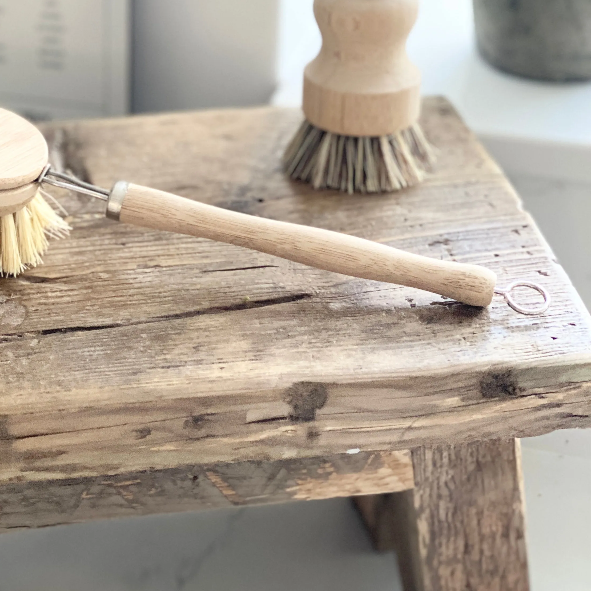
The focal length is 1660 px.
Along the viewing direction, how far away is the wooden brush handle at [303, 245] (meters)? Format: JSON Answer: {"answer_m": 0.593}
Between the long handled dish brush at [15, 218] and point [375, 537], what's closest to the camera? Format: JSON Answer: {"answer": "long handled dish brush at [15, 218]"}
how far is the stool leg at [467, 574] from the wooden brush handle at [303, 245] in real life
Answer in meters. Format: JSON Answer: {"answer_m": 0.141}
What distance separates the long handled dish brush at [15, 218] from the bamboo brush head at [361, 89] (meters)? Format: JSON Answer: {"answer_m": 0.142}
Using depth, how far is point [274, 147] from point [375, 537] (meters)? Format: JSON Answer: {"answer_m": 0.171}
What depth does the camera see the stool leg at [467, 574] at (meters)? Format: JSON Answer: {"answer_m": 0.619}
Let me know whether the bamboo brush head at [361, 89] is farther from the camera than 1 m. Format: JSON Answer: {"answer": false}
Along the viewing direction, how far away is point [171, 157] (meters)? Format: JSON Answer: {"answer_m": 0.681}
